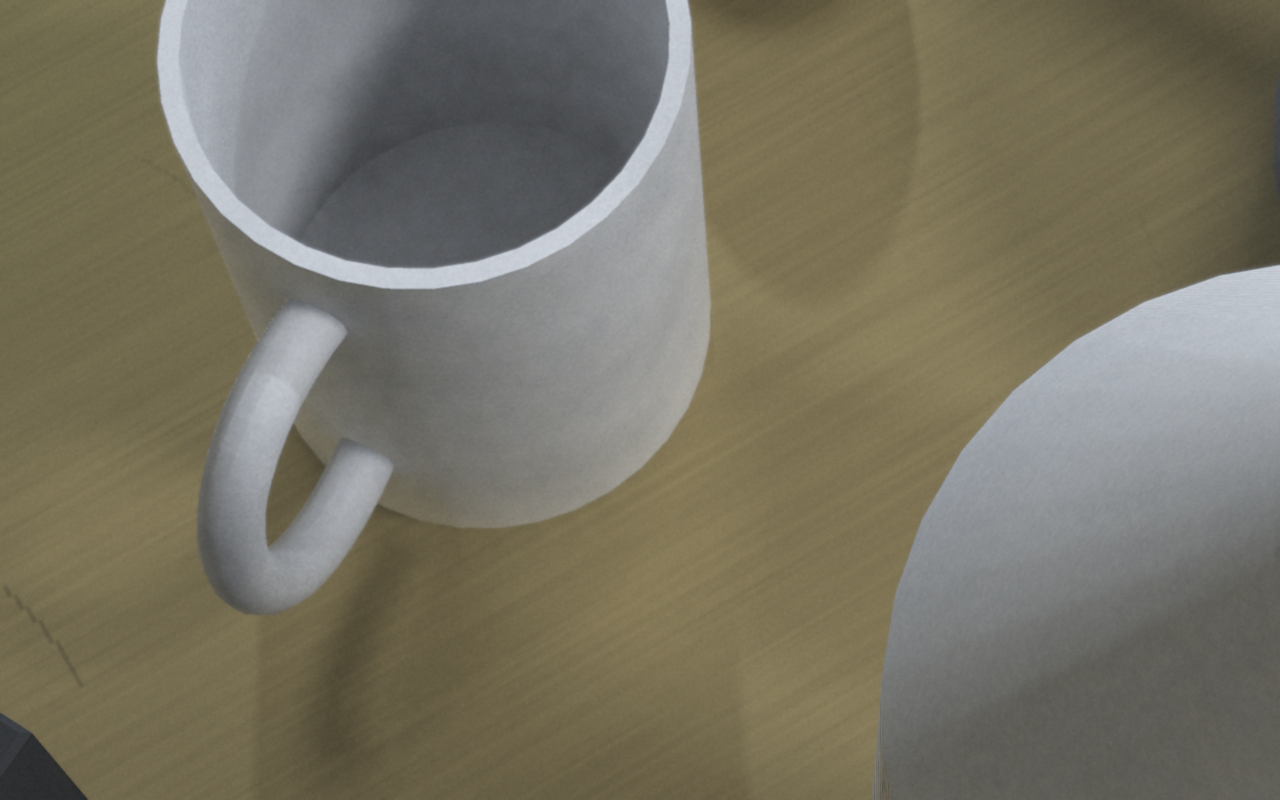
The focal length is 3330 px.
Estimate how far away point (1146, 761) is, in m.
0.265
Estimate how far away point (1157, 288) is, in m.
0.563
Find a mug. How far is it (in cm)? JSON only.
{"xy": [431, 184], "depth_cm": 57.2}
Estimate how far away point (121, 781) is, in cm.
54.1
